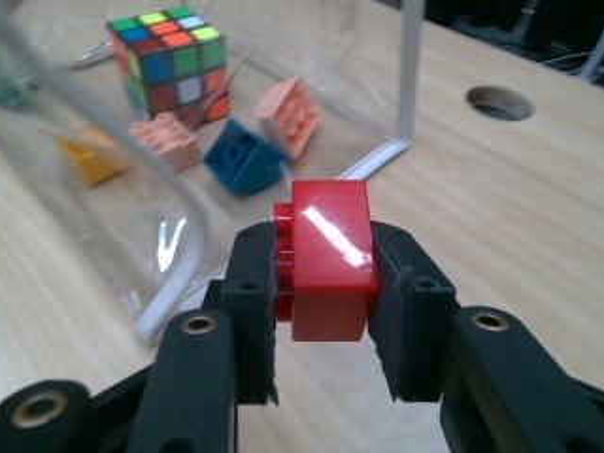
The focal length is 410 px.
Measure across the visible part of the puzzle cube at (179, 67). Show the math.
Real size: about 6.9 cm
Edge pixels: (122, 80), (226, 58)
Size in the image = sqrt((226 - 122)^2 + (80 - 58)^2) = 106 px
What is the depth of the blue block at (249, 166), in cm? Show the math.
Real size: about 3.9 cm
Edge pixels: (216, 144), (272, 182)
Size in the image = sqrt((272 - 216)^2 + (182 - 144)^2) = 68 px
Depth = focal length * real size / size in the image = 410 * 3.9 / 68 = 23.5 cm
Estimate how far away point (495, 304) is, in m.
0.19
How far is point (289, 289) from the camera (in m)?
0.09
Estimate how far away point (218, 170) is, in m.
0.23
